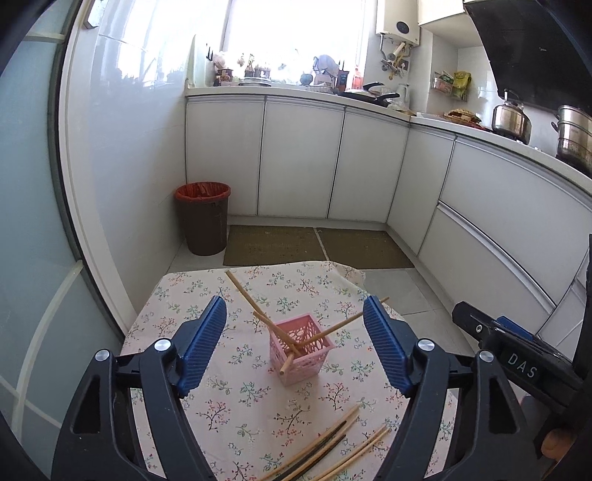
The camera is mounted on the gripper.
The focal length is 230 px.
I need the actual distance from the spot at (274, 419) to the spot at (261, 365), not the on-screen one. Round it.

~11cm

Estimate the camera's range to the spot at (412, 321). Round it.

~81cm

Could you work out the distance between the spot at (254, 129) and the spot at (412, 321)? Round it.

~113cm

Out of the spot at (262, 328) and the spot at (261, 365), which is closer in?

The spot at (261, 365)

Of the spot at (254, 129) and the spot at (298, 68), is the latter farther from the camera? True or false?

True

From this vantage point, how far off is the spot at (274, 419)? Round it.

~28cm

